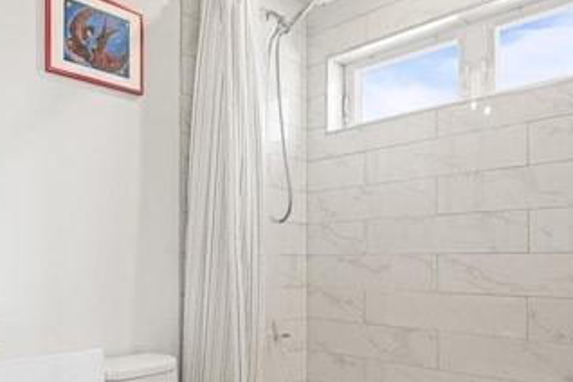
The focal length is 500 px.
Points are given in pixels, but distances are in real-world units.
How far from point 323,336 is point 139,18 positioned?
1.61 meters

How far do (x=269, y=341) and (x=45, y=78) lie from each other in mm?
1429

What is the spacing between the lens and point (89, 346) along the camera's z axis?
85 centimetres

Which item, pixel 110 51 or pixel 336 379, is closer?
pixel 110 51

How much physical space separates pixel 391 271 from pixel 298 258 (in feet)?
1.45

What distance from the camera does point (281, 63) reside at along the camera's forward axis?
253 centimetres

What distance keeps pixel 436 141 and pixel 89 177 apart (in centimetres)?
140

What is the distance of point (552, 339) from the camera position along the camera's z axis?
1.93 meters

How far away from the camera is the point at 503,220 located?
2.08 meters

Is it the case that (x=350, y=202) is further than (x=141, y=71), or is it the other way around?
(x=350, y=202)

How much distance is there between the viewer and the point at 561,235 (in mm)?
1964

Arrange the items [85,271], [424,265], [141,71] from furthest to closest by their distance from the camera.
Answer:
1. [424,265]
2. [141,71]
3. [85,271]

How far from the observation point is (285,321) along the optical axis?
2.36 meters

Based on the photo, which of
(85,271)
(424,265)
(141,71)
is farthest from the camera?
(424,265)

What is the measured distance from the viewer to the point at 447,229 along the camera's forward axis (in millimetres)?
2183

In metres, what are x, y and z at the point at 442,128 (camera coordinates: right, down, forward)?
(0.59, -0.23, 2.25)

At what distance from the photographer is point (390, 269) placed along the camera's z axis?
2296 mm

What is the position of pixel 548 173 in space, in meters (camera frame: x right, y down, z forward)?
(0.88, -0.04, 2.01)

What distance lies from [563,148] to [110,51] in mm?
1597

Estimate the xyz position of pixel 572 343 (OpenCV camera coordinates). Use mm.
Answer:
(944, 535, 1898)

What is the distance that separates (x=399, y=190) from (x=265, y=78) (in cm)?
74

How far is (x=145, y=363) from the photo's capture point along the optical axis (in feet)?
4.95

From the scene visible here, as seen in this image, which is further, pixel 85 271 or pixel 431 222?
pixel 431 222
